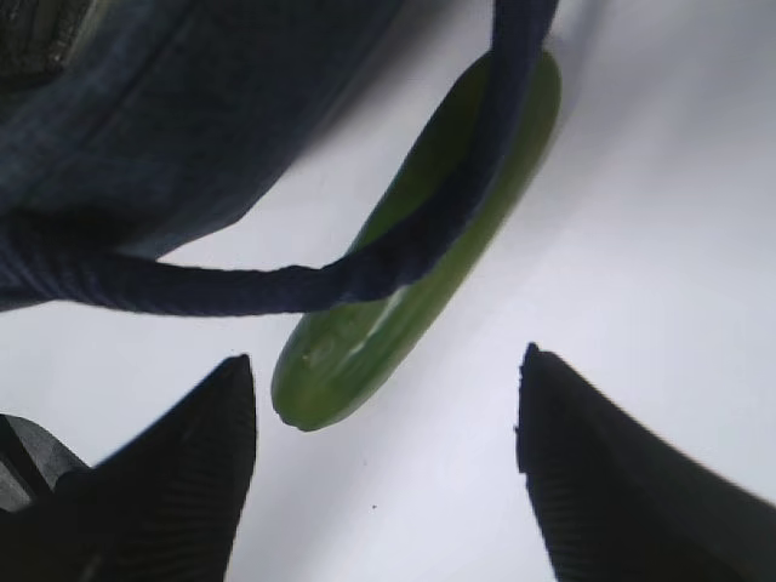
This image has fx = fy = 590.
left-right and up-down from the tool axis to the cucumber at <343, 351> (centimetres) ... left: 1.3, down: 3.9
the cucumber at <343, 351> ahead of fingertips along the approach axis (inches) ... 3.1
